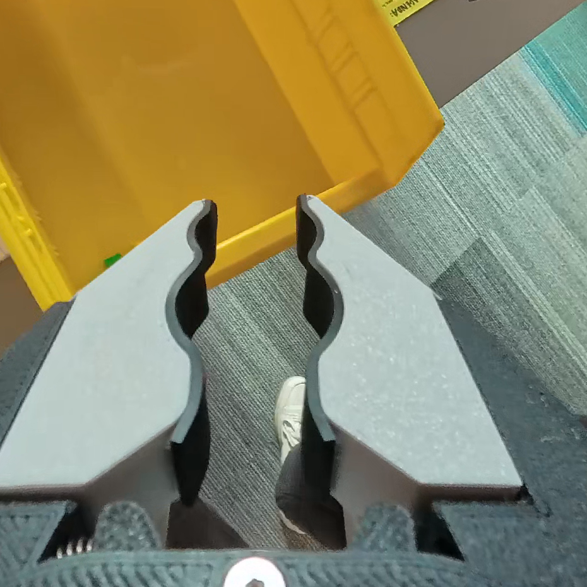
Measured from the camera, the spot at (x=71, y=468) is 6.6 cm away.
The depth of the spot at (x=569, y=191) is 146.6 cm.
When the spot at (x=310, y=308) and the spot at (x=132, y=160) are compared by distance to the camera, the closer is the spot at (x=310, y=308).
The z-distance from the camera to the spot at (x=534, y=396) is 8.0 cm.
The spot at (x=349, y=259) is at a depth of 10.6 cm.
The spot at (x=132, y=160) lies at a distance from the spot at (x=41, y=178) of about 5.4 cm.
